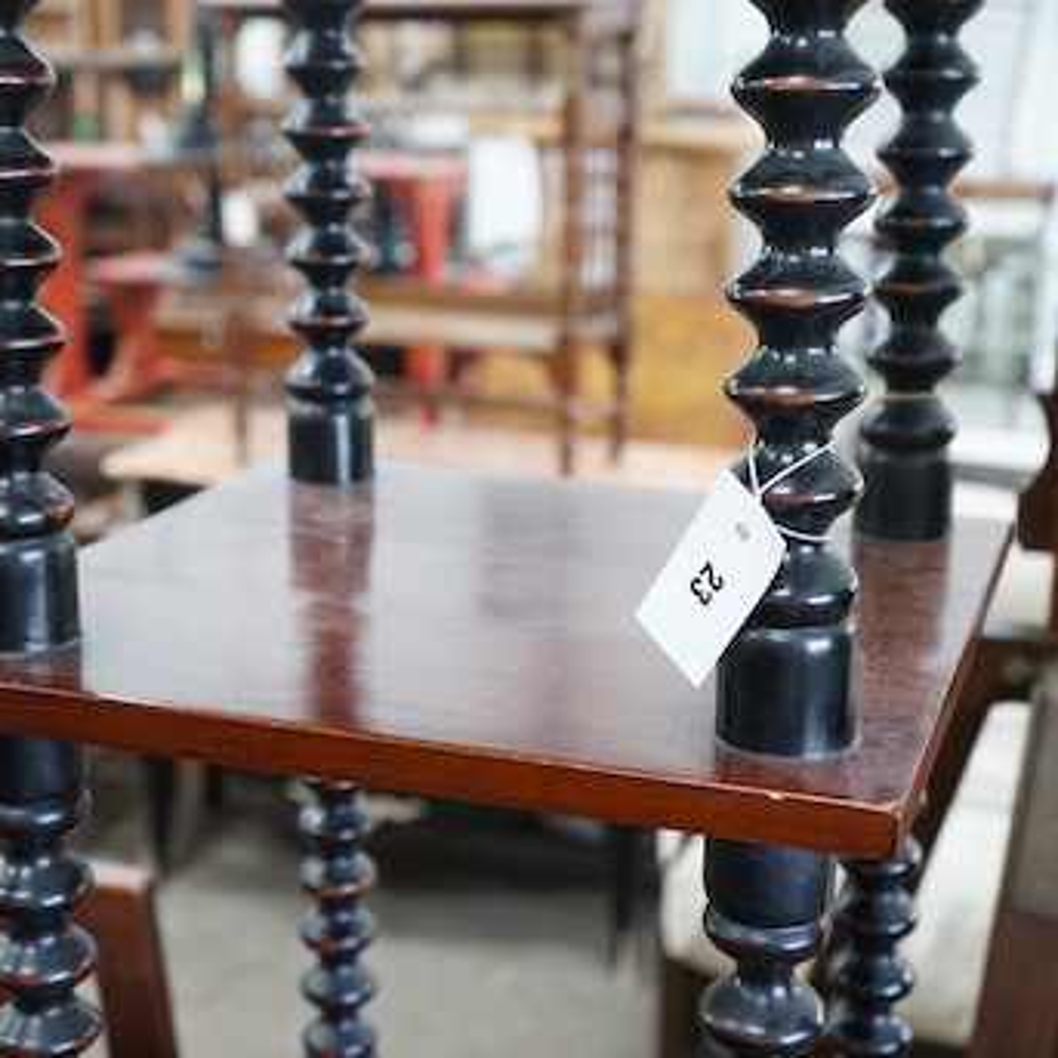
Q: What's the z-distance of the white paper tag at pixel 714,578 from the camera?
A: About 86.7 cm.
